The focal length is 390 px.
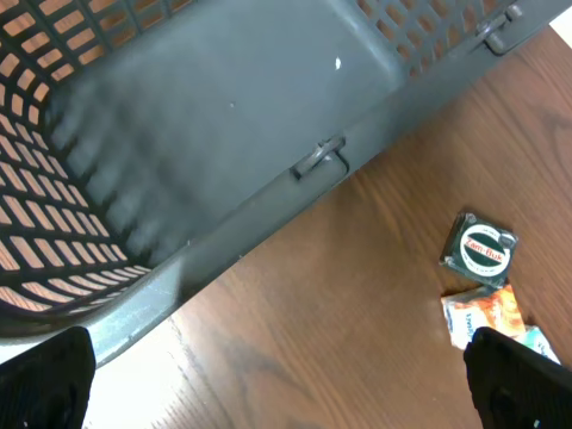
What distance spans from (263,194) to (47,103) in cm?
35.9

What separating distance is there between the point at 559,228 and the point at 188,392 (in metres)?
0.46

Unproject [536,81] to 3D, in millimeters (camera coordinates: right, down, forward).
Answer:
(319, -169, 496)

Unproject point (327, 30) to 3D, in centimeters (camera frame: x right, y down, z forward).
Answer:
(4.7, -21.2, 44.5)

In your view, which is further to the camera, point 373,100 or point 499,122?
point 499,122

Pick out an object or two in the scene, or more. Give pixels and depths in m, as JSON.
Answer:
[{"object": "basket", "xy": [191, 131], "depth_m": 0.407}]

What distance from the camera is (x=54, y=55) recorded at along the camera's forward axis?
365 mm

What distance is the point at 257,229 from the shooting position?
0.14 metres

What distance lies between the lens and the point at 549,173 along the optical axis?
475mm

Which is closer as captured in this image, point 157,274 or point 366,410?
point 157,274

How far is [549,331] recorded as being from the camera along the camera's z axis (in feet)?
1.44

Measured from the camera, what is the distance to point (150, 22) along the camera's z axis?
0.40 m

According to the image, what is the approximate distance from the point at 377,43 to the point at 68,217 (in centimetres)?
36.9

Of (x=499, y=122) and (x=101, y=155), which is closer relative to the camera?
(x=101, y=155)

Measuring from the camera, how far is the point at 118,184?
0.39 metres

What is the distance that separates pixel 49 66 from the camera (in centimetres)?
36.6

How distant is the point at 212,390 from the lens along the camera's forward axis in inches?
15.43

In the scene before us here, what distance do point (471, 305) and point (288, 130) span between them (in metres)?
0.26
